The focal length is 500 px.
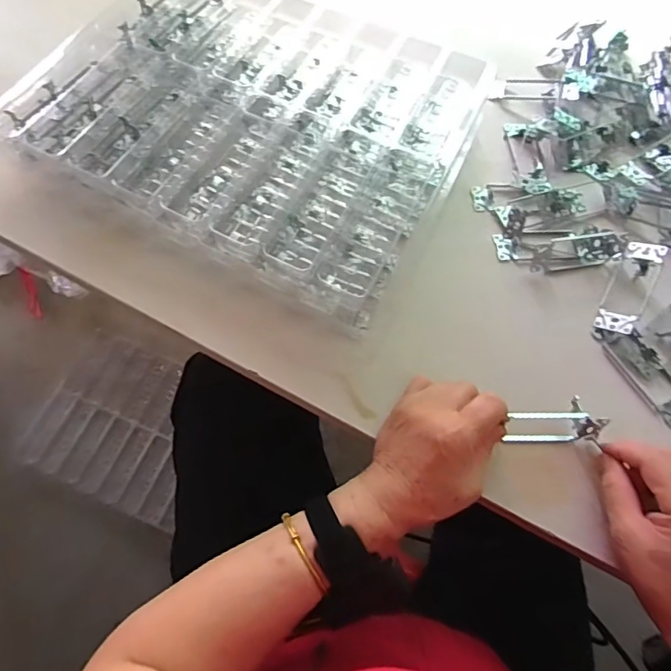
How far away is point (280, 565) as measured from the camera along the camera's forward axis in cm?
38.4

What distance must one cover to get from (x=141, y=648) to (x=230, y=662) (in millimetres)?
63

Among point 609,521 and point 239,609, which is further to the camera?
point 609,521

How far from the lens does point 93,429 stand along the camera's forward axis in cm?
111.1

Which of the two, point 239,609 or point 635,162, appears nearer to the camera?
point 239,609

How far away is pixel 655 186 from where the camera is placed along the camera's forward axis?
56.3 cm

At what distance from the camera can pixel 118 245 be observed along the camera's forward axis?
19.96 inches

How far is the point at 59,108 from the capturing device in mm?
464

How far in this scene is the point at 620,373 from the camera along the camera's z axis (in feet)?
1.608

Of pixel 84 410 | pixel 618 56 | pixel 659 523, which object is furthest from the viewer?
pixel 84 410

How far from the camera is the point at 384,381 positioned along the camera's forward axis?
47.6 centimetres

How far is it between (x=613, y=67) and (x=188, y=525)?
0.777m

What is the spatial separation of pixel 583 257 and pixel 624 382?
5.35 inches

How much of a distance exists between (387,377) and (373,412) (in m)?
0.037

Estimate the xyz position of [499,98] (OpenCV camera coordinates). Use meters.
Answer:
(0.206, -0.305, 0.618)

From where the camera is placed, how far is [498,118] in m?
0.612

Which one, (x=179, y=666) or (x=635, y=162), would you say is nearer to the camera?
(x=179, y=666)

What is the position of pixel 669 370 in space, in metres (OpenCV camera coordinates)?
(0.308, 0.028, 0.489)

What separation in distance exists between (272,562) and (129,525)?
2.616ft

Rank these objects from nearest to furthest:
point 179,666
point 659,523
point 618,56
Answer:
point 179,666 < point 659,523 < point 618,56

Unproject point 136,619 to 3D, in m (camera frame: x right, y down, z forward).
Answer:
(-0.142, 0.196, 0.364)

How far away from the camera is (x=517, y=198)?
56.2cm

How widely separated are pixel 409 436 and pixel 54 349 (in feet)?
3.527
